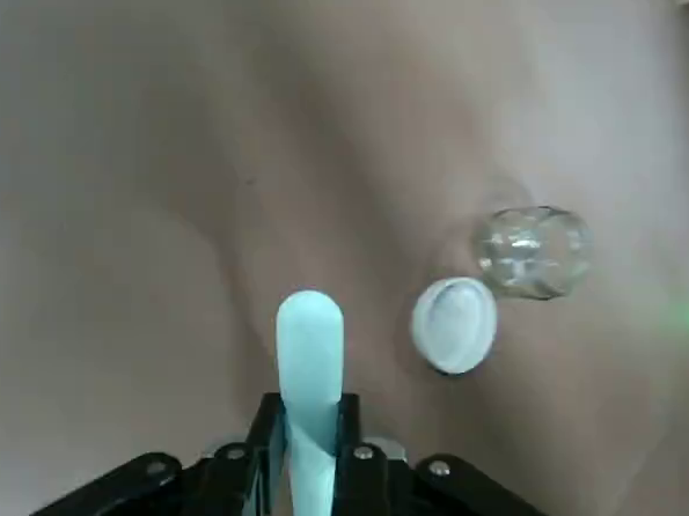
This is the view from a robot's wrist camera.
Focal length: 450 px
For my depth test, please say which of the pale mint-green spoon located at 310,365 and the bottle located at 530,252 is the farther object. the bottle
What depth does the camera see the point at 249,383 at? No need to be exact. 32 cm
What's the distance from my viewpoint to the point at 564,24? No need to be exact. 50 cm
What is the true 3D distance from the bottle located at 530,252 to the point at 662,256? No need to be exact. 33 cm
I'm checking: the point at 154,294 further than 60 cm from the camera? no
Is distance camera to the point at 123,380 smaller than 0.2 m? no
